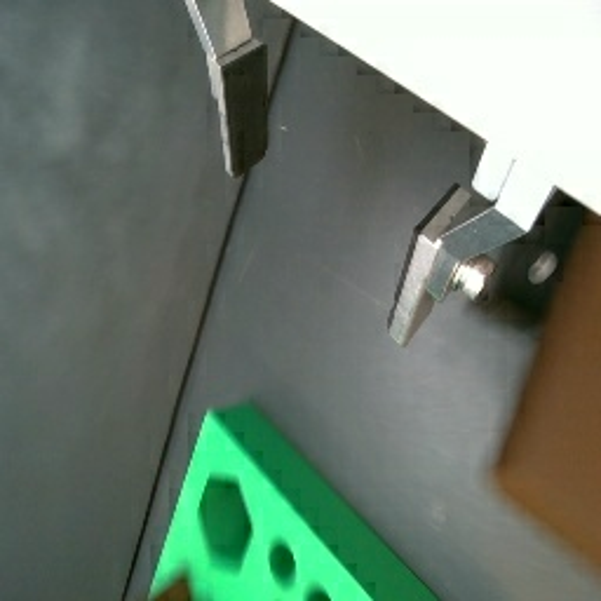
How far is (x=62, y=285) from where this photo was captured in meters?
0.309

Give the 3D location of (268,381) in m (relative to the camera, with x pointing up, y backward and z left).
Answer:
(-0.050, -0.313, 0.021)

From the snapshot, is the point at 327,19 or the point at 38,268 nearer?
the point at 327,19

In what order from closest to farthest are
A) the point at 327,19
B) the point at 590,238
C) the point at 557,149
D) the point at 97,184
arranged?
the point at 557,149, the point at 327,19, the point at 590,238, the point at 97,184

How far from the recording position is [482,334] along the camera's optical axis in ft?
0.757

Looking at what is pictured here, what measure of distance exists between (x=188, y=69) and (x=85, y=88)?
7.9 cm

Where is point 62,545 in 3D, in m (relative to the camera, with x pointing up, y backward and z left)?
(-0.183, -0.366, 0.233)

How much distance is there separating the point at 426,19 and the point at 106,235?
302mm

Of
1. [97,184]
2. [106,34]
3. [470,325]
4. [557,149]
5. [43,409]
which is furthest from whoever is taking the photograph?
[43,409]

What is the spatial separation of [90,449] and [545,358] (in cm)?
37.1

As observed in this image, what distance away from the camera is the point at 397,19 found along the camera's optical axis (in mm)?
73

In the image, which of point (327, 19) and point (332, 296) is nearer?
point (327, 19)

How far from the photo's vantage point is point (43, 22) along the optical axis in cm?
26.4

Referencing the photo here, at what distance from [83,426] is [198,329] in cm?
12.7

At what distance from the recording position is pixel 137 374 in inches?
13.53

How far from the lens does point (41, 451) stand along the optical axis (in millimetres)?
338

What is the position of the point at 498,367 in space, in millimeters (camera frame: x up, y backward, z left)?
(-30, -226, -127)

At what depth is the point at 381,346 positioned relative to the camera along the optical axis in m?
0.264

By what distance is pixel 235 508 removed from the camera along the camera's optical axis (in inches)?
12.27

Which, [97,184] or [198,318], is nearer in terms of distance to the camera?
[97,184]

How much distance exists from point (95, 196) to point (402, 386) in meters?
0.266

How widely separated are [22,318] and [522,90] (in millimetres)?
366

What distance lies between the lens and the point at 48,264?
30.3cm
